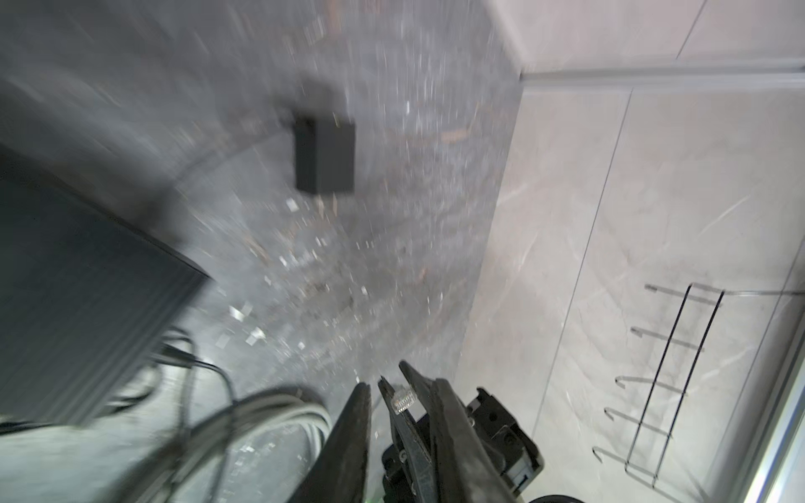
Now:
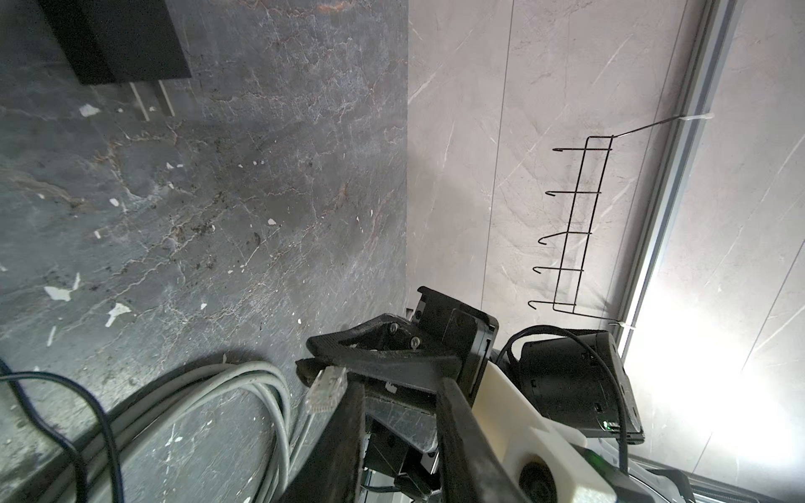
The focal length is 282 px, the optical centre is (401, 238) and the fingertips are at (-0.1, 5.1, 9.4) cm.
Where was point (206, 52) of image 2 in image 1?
[363, 171]
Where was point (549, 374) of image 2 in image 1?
out of view
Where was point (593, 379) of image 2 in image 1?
out of view
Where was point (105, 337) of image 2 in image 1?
[245, 351]
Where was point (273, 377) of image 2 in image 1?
[324, 424]
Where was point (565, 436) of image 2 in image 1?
out of view
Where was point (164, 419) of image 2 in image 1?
[250, 428]
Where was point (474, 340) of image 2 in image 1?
[514, 464]
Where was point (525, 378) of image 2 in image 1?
out of view
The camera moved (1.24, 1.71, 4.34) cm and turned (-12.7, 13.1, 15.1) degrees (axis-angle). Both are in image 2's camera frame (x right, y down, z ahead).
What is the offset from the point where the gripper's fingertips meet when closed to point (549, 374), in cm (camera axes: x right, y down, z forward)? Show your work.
Match in image 1: out of view, so can't triangulate
Estimated depth ≈ 19.4 cm
Right of the camera ≈ 10.2 cm
Down from the camera ≈ 8.8 cm
Offset = (right, down, depth) - fingertips = (10.2, 8.8, 19.4) - (-0.1, 5.1, 9.4) = (10.3, 3.7, 10.0) cm
Between the fingers? no
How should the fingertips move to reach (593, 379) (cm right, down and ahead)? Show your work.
Match in image 1: out of view, so can't triangulate
Estimated depth ≈ 17.7 cm
Right of the camera ≈ 12.1 cm
Down from the camera ≈ 8.3 cm
Offset = (right, down, depth) - fingertips = (12.1, 8.3, 17.7) - (-0.1, 5.1, 9.4) = (12.2, 3.2, 8.3) cm
Between the fingers? no
